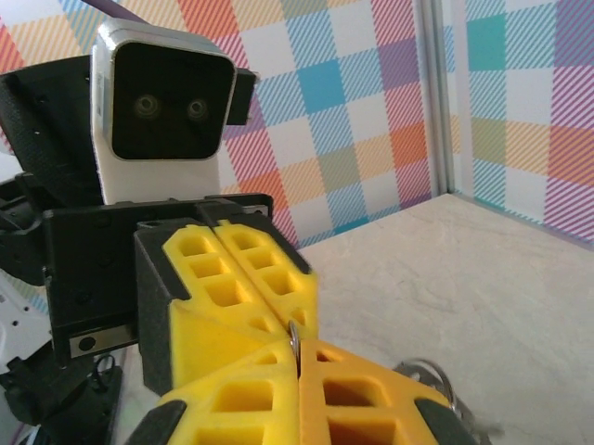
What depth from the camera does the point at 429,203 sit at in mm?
803

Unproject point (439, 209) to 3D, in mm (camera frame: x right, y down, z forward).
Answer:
(310, -31, 769)

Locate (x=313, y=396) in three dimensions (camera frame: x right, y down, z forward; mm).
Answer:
(4, 31, 66)

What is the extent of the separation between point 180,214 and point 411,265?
0.533 metres

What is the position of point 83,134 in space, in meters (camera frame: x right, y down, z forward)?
(-0.105, -0.045, 0.181)

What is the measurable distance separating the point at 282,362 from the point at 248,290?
0.034m

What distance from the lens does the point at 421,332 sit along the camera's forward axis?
0.480 meters

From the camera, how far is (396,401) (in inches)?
2.48

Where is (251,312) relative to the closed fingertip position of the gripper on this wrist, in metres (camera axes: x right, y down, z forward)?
(-0.013, -0.010, 0.009)

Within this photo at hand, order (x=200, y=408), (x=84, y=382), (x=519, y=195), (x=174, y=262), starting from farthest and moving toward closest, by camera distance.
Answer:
(x=519, y=195)
(x=84, y=382)
(x=174, y=262)
(x=200, y=408)

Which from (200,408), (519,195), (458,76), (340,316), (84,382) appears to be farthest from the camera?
(458,76)

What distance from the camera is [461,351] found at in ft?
1.435

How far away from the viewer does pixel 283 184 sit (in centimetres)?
76.8

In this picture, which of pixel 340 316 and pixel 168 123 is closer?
pixel 168 123

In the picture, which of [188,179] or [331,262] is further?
[331,262]

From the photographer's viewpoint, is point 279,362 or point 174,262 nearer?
point 279,362

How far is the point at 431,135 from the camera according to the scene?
0.827 metres

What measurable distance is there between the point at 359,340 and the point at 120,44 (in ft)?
1.508

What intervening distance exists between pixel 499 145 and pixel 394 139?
0.210 metres

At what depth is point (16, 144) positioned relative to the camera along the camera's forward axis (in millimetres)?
182

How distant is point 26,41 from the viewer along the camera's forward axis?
0.569 metres

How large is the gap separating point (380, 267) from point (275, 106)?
0.365 metres

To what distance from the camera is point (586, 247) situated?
1.844 ft

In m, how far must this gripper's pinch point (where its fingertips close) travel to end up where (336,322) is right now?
0.465

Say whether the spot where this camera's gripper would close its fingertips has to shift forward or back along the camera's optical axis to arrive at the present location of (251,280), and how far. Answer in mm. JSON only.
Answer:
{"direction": "forward", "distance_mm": 22}

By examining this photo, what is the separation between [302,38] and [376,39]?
0.510 ft

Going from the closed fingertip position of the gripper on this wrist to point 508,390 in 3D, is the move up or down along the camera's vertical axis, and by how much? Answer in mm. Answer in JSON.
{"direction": "down", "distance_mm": 140}
